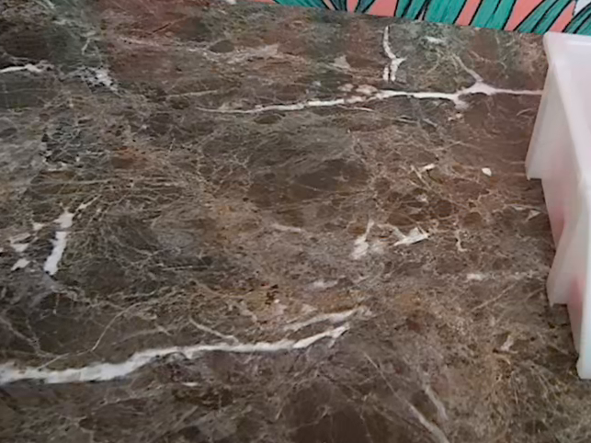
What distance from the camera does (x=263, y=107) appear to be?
421 mm

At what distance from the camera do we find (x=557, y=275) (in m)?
0.293

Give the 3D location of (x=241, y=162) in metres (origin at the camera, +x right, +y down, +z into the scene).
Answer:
(-0.028, -0.034, 0.388)

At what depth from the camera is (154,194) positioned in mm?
374

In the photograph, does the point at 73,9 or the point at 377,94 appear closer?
the point at 377,94

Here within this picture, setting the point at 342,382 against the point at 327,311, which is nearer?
the point at 342,382

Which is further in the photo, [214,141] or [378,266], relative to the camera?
[214,141]

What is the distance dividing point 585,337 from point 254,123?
24.5 cm

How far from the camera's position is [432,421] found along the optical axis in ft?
0.887

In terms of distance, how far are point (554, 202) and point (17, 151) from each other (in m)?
0.304

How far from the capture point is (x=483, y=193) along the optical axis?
1.177 ft

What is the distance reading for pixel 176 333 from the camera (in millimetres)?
313

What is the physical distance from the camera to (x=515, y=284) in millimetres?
314

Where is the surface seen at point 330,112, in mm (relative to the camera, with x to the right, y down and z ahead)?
(25, -68, 416)

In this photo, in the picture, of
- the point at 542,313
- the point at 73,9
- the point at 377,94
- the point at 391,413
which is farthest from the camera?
the point at 73,9

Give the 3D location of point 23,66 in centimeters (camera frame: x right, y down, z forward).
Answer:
(-16.7, -9.6, 45.9)

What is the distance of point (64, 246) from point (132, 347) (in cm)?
7.2

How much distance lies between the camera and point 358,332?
304 millimetres

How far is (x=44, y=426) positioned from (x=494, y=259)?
0.212 meters

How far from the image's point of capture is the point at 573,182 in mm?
270

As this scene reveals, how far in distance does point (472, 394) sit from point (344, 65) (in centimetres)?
25.4

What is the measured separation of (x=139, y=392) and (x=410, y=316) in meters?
0.121

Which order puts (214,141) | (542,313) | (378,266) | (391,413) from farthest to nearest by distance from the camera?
(214,141) > (378,266) > (542,313) > (391,413)
